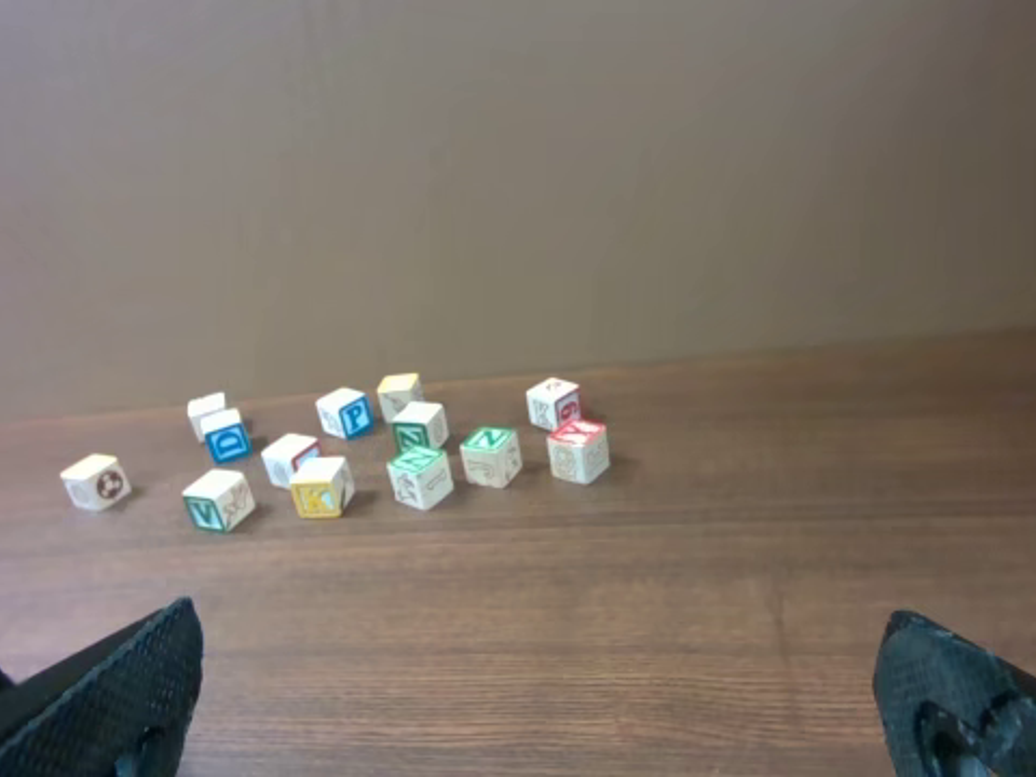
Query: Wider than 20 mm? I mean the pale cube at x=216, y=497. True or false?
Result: true
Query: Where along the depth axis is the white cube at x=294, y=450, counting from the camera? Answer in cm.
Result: 50 cm
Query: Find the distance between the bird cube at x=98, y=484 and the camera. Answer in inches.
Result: 20 in
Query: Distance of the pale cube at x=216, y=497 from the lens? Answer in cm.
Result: 46 cm
